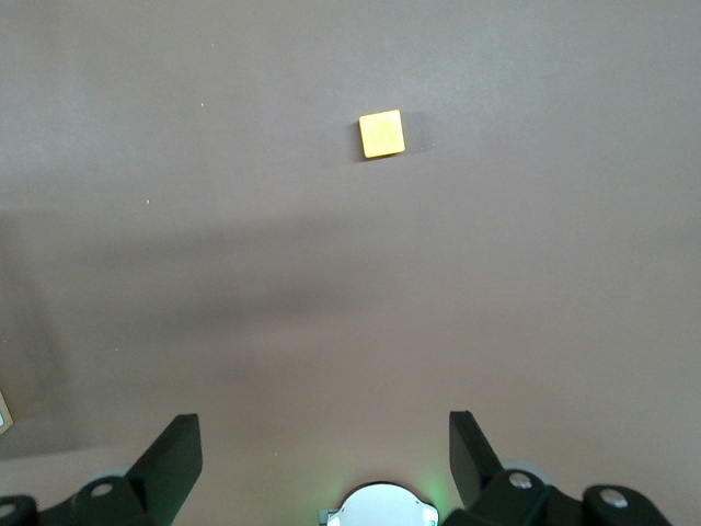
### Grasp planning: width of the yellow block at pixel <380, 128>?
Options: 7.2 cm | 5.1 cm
5.1 cm

